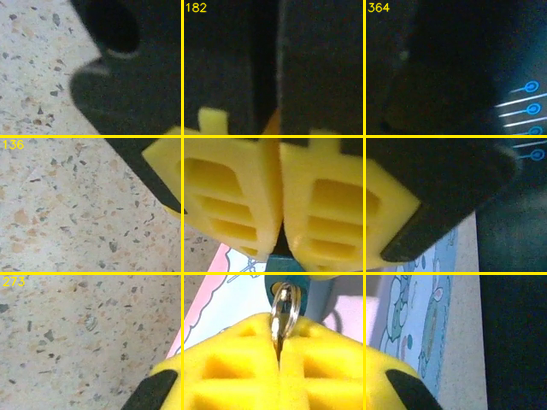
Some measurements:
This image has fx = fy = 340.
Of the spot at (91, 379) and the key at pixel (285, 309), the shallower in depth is the key at pixel (285, 309).
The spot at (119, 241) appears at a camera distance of 139 mm.
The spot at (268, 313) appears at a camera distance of 90 mm.
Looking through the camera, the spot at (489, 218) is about 550 mm away.
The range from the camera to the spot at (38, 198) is 120 mm.
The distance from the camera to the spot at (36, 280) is 117 mm.
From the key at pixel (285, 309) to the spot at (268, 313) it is 8 mm.
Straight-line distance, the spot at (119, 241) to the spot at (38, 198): 33 mm.
